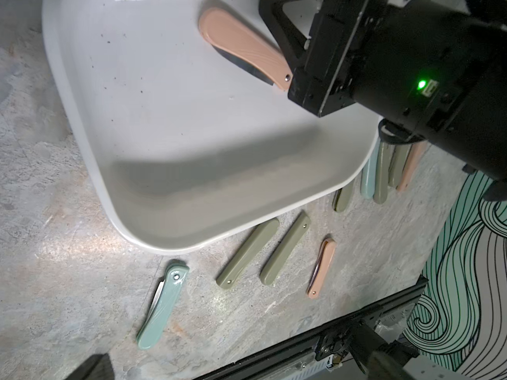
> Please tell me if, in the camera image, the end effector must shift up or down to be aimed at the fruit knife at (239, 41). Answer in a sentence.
I'd say up.
